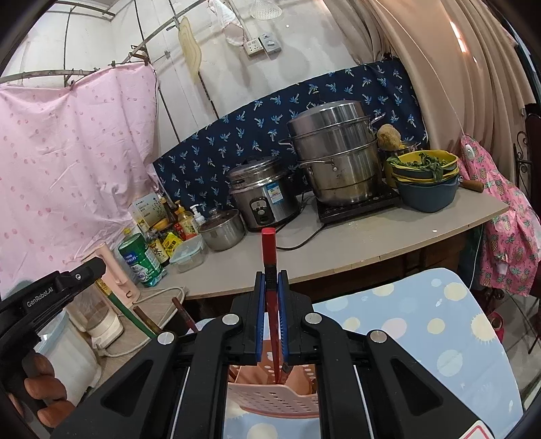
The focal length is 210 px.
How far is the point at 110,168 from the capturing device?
2.536ft

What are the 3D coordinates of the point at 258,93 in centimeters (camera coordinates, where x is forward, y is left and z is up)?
(92.8, 6.8, 69.2)

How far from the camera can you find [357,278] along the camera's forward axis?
0.57 m

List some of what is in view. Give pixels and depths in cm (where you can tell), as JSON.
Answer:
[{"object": "blue polka-dot cloth", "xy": [423, 324], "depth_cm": 26.3}, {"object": "green chopstick", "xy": [132, 318]}, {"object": "red chopstick", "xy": [269, 257], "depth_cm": 10.7}]

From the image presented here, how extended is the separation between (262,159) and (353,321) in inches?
24.95

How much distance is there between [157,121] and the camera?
1041 millimetres

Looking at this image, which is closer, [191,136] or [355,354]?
[355,354]

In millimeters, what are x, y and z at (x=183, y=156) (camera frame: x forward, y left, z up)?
(1025, 481, 386)

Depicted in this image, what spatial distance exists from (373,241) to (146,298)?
0.73 meters

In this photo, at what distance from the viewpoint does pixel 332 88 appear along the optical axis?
0.77 m

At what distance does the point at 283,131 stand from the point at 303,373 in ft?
3.02

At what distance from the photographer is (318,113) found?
0.53 metres

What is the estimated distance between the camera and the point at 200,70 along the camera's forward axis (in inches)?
35.08

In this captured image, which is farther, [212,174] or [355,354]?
[212,174]

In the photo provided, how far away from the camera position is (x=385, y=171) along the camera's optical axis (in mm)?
704

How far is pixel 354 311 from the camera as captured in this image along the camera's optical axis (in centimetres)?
37.1

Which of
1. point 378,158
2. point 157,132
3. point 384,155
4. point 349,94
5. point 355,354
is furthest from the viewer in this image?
point 157,132

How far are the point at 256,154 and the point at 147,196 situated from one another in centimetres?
66.0
